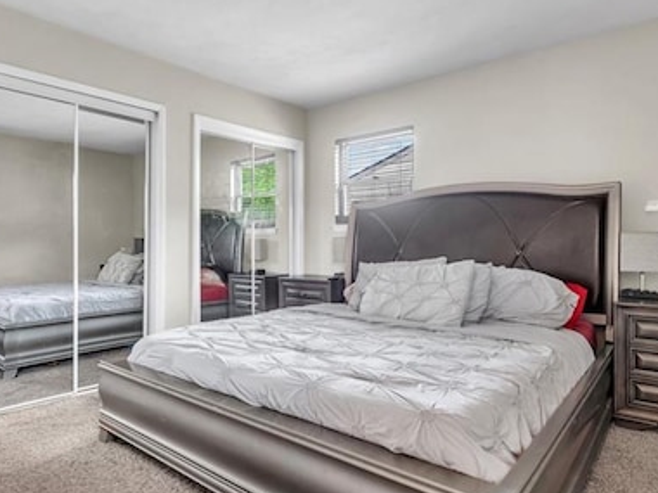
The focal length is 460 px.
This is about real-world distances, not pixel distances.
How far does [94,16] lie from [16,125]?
0.93 m

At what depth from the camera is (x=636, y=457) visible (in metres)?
2.42

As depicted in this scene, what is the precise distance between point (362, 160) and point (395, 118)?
56cm

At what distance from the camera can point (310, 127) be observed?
5.29 m

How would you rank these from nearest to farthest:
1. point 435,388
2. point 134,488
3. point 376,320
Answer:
point 435,388, point 134,488, point 376,320

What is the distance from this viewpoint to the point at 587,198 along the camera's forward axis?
3.30m

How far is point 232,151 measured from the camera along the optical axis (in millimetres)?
4554

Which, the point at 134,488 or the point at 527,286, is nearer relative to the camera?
the point at 134,488

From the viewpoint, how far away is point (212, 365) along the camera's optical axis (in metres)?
2.04

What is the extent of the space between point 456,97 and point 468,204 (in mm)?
1057

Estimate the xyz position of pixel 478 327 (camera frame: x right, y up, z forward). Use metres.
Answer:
(0.89, -0.49, 2.77)

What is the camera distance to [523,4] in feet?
9.98

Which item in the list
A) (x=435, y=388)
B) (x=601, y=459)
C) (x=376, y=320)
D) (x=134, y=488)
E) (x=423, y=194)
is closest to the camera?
(x=435, y=388)

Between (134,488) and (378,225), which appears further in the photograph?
(378,225)

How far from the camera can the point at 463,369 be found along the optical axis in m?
1.87

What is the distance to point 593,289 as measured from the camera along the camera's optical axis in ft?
10.5

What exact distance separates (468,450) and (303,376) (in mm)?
684

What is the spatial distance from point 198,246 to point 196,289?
393 millimetres

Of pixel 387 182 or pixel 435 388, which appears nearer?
pixel 435 388

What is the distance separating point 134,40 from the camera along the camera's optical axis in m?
3.52

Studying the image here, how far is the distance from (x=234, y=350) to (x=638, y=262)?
2573 millimetres

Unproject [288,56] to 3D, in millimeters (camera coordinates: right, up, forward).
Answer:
(-346, 1571, 3849)

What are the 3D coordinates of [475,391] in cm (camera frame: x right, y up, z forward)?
(49, -50, 157)
